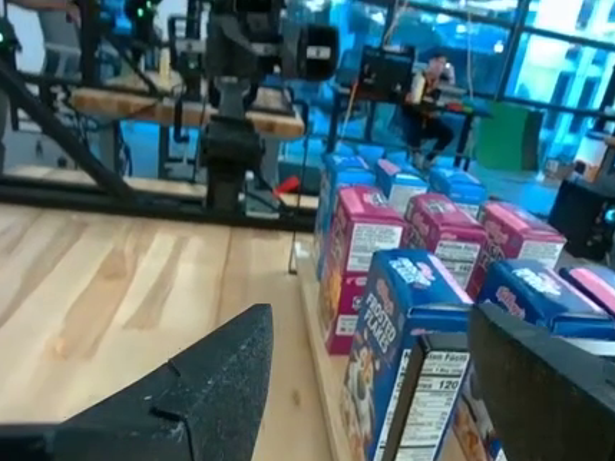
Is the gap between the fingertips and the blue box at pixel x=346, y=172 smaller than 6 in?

No.

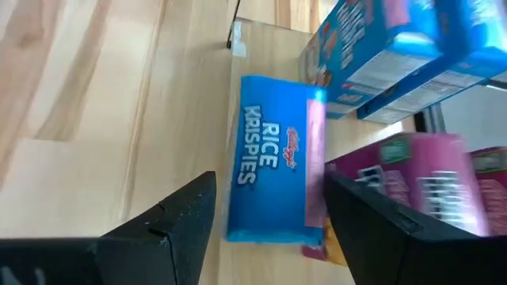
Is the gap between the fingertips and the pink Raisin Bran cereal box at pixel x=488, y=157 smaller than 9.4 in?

Yes.

